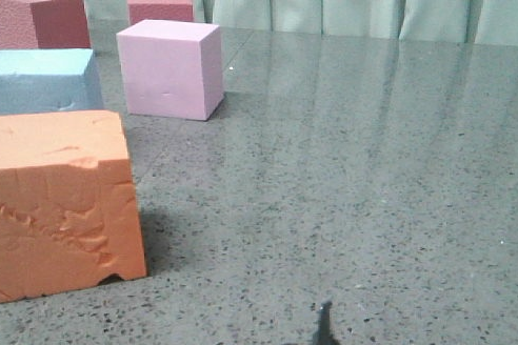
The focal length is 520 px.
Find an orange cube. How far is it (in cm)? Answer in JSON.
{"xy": [55, 226], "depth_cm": 20.8}
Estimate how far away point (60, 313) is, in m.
0.21
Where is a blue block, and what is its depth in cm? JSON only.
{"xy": [17, 81], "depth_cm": 29.3}
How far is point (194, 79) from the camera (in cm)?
38.9
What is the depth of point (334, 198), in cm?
31.0
